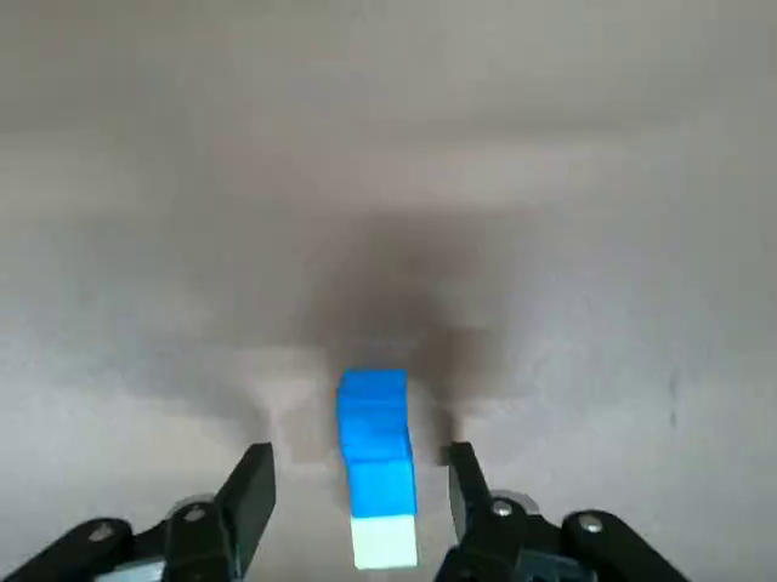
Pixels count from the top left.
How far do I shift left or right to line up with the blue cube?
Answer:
Right: 5 mm.
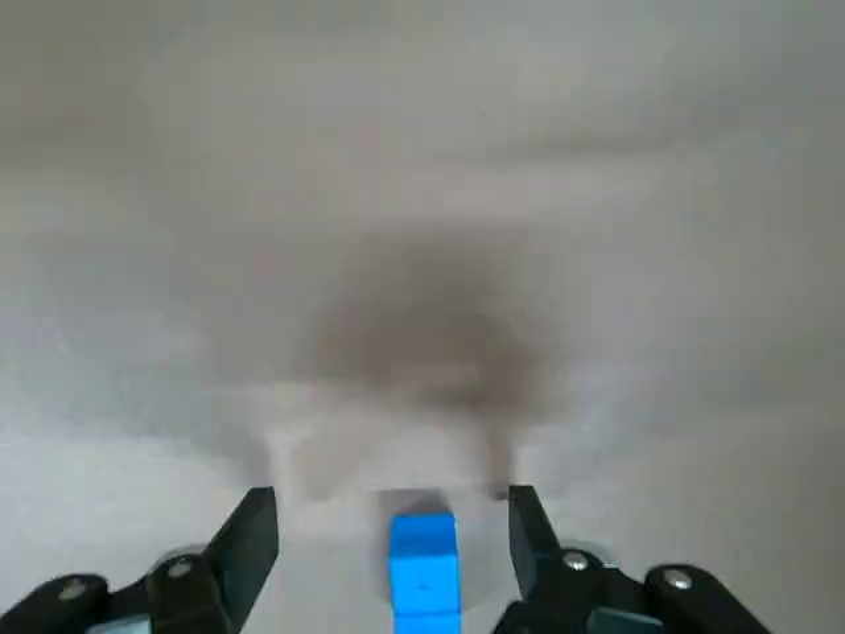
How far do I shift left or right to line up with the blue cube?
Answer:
Right: 9 mm.
